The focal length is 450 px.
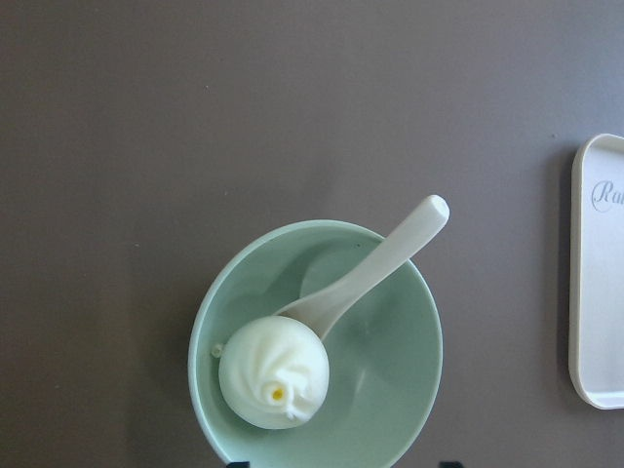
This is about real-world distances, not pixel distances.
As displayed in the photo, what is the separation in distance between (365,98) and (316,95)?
3.5 cm

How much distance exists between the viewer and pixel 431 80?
32.4cm

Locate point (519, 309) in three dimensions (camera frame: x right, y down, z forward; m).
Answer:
(0.156, 0.055, 0.342)

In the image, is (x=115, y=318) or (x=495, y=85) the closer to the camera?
(x=115, y=318)

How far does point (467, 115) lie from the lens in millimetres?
335

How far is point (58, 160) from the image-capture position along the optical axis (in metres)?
0.235

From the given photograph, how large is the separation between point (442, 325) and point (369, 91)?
0.168 m

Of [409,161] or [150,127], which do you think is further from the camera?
[409,161]

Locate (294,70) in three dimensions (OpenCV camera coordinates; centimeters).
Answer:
(-1.1, -10.5, 28.6)

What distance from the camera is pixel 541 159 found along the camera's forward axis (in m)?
0.360

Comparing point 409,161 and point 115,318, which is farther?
point 409,161

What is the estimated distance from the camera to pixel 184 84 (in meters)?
0.260

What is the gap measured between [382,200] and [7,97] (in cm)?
22.0

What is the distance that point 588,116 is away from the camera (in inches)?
15.08

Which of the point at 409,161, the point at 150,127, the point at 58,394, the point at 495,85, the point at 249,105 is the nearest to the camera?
the point at 58,394

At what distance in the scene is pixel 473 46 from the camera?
0.341 metres

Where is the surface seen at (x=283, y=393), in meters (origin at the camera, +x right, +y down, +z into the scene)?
(-0.014, 0.076, 0.220)

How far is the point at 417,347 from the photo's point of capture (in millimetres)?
264

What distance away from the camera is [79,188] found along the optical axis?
237 mm

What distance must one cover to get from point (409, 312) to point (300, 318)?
0.219 feet

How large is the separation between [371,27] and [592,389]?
1.082ft

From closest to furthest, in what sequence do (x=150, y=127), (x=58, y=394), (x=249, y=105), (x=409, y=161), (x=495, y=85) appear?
(x=58, y=394)
(x=150, y=127)
(x=249, y=105)
(x=409, y=161)
(x=495, y=85)

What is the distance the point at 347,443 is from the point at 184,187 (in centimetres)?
16.8
